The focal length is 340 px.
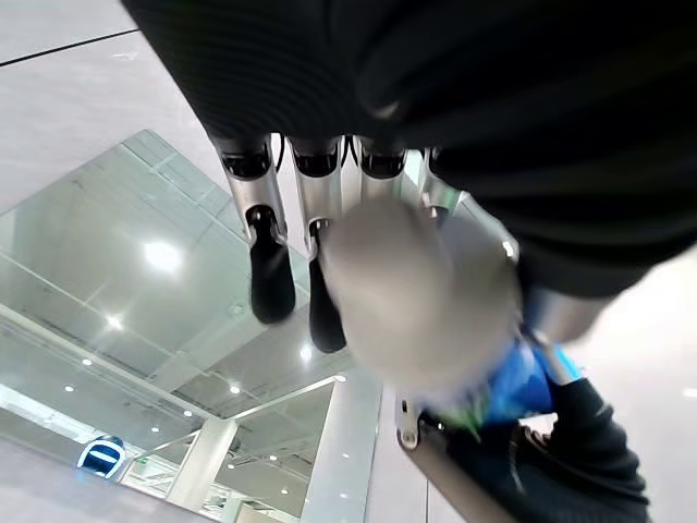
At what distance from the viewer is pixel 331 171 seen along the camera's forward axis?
0.454 feet

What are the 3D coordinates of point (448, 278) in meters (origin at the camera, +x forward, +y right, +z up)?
(0.118, 0.032, 0.001)

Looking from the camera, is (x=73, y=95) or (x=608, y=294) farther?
(x=73, y=95)

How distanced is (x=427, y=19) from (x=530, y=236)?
0.040 meters

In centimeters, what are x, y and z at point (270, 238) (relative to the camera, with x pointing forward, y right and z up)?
(13.3, -3.4, 1.7)

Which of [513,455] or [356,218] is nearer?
[356,218]

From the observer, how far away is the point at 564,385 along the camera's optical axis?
0.194 meters

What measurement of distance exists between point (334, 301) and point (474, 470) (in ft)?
0.449

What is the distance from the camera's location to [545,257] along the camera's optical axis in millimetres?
66

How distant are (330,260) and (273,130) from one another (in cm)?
5.8

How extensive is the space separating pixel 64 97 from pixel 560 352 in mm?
984

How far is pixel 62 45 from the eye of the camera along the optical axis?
655 millimetres

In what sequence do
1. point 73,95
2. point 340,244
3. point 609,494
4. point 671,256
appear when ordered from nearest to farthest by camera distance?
point 671,256, point 340,244, point 609,494, point 73,95

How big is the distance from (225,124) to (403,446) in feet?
0.677

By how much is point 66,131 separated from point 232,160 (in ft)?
2.982

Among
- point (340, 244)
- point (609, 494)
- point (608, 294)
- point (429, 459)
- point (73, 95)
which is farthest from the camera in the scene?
point (73, 95)

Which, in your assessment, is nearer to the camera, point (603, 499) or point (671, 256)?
point (671, 256)

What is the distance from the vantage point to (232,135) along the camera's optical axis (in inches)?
3.69

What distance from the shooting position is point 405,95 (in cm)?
4.6

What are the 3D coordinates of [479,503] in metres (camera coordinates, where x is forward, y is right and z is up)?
(0.185, 0.067, -0.120)

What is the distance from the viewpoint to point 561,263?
6.4 cm

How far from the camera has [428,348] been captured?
4.99 inches

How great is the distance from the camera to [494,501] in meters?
0.181
